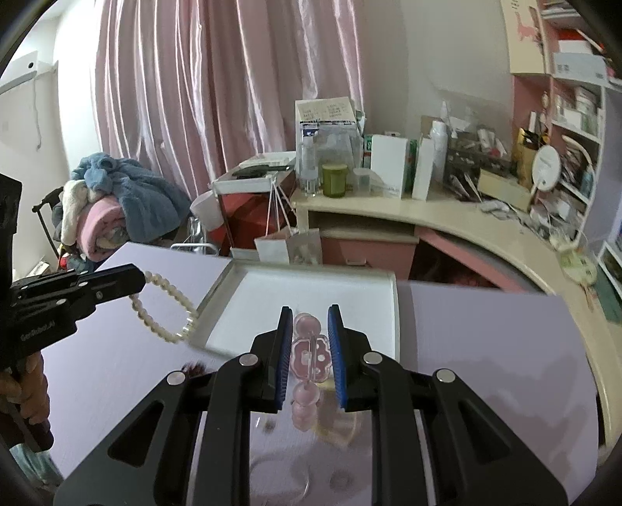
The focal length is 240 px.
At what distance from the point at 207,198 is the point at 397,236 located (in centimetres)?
59.2

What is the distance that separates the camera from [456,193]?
2.333ft

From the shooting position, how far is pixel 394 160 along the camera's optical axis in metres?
0.65

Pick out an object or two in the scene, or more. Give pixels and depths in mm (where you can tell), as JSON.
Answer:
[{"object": "tray", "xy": [392, 311], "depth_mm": 345}, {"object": "pink bead bracelet", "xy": [308, 354]}, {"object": "white pearl-bead bracelet", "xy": [165, 307]}]

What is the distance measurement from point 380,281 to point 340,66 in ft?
2.87

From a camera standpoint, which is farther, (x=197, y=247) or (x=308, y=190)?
(x=197, y=247)

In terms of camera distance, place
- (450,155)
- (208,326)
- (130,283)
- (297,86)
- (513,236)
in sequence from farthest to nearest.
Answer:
(297,86), (450,155), (513,236), (208,326), (130,283)

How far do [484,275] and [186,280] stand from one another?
28.70 inches

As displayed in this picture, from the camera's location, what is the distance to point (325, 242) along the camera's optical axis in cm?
76.1

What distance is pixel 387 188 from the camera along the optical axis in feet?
2.30

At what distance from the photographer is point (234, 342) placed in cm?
31.9

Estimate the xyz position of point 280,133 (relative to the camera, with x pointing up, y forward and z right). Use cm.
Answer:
(50.0, 90.9, -12.7)

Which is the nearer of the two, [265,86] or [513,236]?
[513,236]

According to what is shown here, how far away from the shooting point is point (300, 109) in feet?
2.34

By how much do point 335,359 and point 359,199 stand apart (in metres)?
0.67

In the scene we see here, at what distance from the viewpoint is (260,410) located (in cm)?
6.4

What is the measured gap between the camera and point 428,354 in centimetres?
27.9

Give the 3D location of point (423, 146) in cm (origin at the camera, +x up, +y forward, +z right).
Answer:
(31.3, 60.0, 33.2)
